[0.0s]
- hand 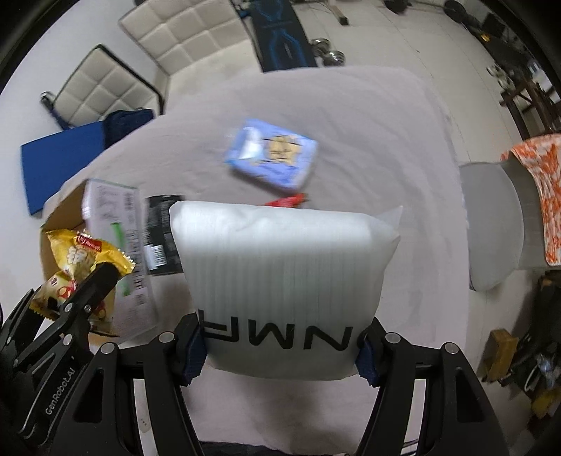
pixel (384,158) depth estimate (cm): 22.7
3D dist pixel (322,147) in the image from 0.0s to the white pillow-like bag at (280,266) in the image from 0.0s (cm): 21.2
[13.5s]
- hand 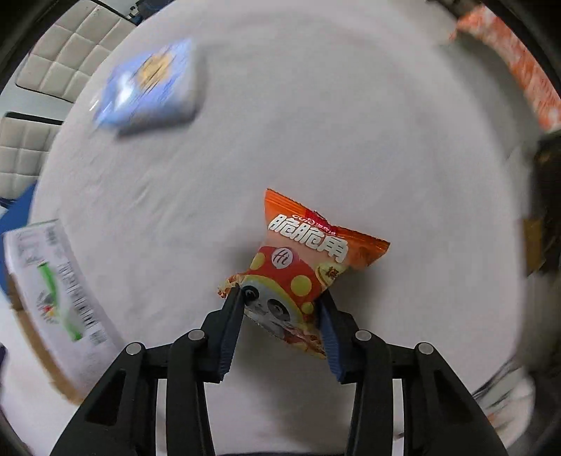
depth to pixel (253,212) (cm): 15.3
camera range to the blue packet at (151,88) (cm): 14.1
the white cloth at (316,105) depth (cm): 13.1
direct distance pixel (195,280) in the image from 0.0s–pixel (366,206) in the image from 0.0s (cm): 21.0
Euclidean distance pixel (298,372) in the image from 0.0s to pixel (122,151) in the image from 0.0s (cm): 46.0
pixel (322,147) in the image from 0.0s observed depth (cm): 24.2
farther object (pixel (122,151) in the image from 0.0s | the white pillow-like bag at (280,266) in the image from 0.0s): pixel (122,151) in the image from 0.0s
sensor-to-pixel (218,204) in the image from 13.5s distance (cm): 15.6
